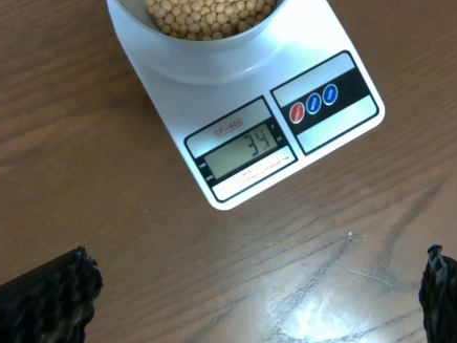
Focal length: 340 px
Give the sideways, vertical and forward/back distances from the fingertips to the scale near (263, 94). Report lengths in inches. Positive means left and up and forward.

[+0.0, +0.1, +6.8]

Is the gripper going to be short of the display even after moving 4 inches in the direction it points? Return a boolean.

true

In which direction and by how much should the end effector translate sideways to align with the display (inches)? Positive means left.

+0.2

